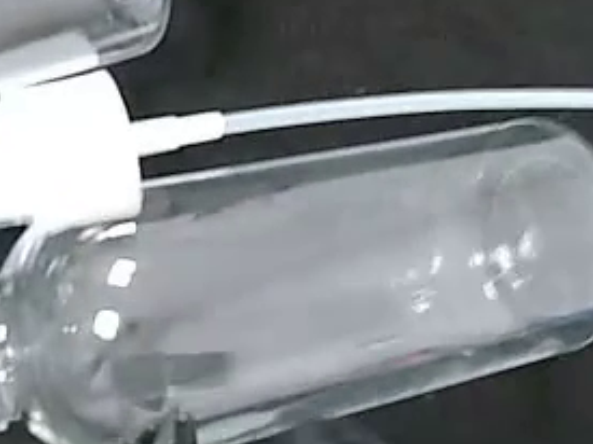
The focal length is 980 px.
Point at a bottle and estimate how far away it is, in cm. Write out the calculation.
Location: (281, 294)
Opposite edges: (229, 170), (292, 425)
Size in pixels = sqrt((292 - 229)^2 + (425 - 170)^2) = 263 px
Real size ≈ 3.9 cm
Distance = focal length * real size / size in pixels = 980 * 3.9 / 263 = 14.5 cm
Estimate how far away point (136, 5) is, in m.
0.14
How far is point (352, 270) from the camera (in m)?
0.14
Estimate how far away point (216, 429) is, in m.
0.14
